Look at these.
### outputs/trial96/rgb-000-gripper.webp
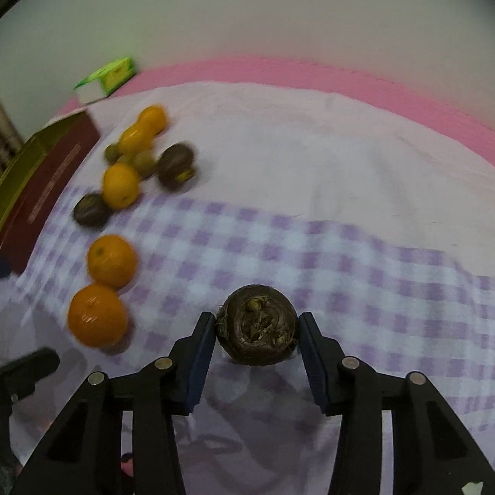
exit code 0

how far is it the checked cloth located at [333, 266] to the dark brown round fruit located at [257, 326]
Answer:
2.7 in.
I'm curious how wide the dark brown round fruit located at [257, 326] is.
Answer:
1.5 in.
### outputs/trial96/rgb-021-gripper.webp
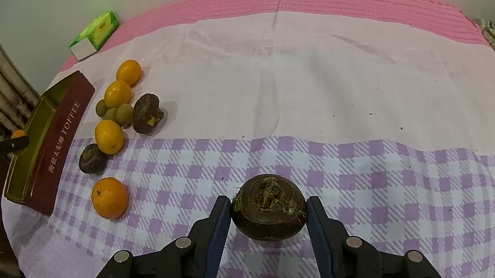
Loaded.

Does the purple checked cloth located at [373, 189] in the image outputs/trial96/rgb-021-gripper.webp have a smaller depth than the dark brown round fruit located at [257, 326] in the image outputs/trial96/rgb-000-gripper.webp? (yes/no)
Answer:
No.
